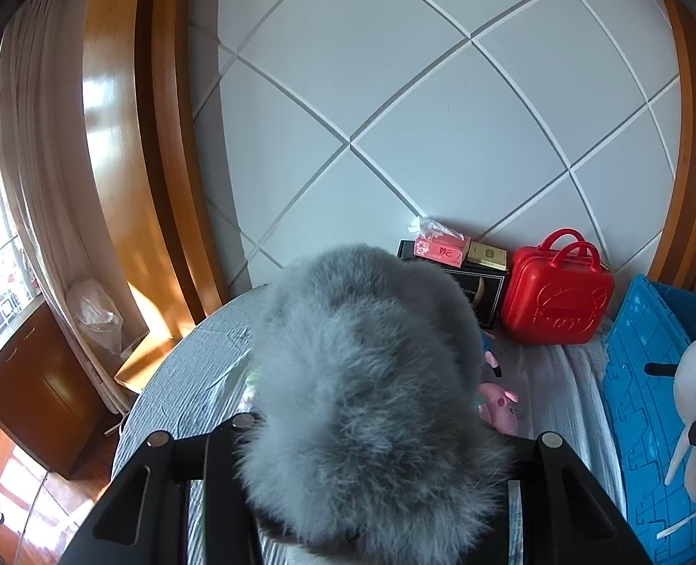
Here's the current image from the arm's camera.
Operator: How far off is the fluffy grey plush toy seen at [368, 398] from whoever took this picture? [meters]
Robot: Close to 0.057 meters.
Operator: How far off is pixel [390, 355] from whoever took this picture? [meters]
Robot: Close to 0.066 meters.
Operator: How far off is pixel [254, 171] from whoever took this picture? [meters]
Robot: Close to 0.752 meters.
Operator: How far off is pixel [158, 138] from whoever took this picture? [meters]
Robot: Close to 0.613 meters.
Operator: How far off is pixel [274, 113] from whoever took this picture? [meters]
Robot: Close to 0.655 meters.
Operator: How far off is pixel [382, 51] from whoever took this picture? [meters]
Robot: Close to 0.529 meters.
